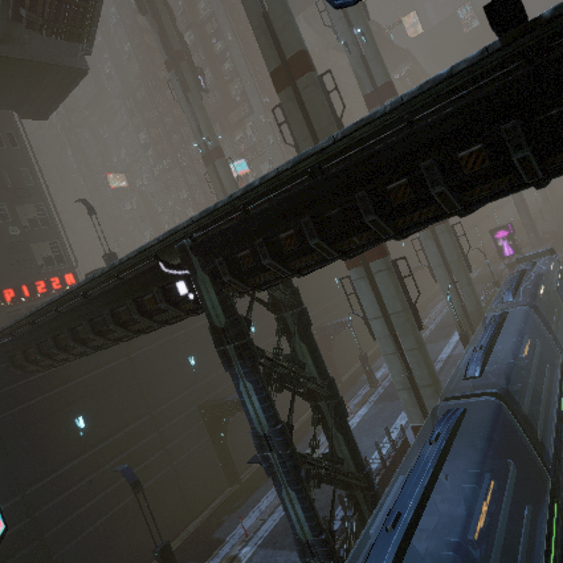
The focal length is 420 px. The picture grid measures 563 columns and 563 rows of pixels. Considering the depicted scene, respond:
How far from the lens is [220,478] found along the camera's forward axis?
25.3 meters

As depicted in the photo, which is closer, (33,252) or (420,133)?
(420,133)

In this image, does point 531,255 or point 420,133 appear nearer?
point 420,133

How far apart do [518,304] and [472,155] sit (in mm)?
19598

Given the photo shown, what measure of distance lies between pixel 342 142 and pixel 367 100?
2299 cm

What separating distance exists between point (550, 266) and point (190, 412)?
23.7 meters

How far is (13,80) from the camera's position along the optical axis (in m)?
25.3

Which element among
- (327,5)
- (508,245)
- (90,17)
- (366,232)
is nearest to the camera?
(366,232)

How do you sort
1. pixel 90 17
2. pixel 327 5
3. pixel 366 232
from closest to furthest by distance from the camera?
pixel 366 232
pixel 90 17
pixel 327 5

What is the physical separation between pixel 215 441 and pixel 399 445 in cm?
1053

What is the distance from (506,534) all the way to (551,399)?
19.4 feet

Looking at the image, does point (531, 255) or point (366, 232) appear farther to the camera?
point (531, 255)

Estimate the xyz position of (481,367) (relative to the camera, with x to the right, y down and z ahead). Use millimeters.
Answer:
(6584, 2774, 13496)

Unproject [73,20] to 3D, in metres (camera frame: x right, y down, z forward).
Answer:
(-10.59, -13.53, 22.01)

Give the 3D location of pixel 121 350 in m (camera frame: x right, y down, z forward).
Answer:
(-7.97, 3.37, 22.87)

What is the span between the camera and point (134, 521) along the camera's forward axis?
847 inches

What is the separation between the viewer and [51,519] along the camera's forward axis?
750 inches

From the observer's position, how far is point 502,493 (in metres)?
12.5

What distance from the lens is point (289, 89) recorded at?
19158 mm

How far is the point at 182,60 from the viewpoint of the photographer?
36284 mm

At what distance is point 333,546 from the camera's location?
1140 cm

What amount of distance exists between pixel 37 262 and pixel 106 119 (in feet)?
171

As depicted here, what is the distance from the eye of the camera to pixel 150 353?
78.7ft
